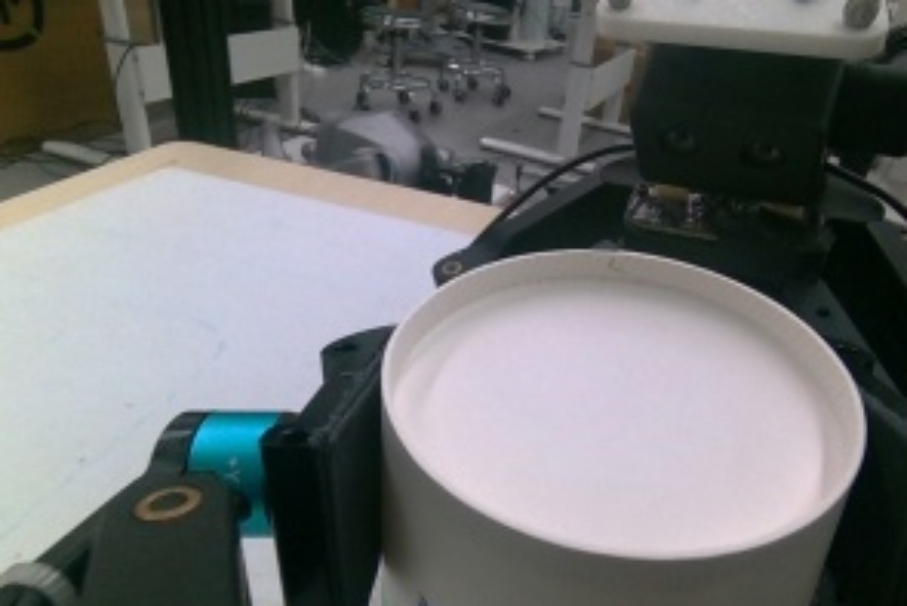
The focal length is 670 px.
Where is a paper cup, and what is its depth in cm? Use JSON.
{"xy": [625, 416], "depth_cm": 8.3}
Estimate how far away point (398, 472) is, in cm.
7.8
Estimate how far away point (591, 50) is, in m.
2.46
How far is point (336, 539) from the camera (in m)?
0.08
